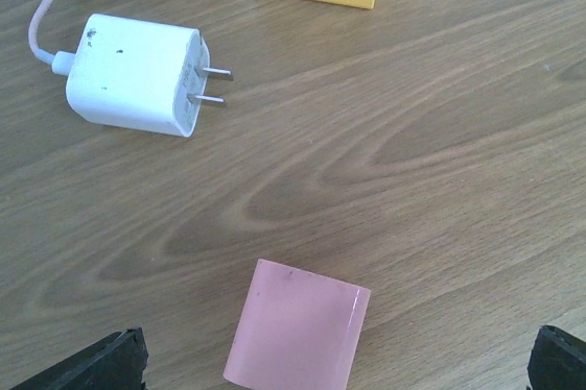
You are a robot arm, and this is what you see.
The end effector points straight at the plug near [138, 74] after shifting 8 centimetres to the left and 5 centimetres up.
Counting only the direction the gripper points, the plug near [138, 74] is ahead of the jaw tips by 9 centimetres.
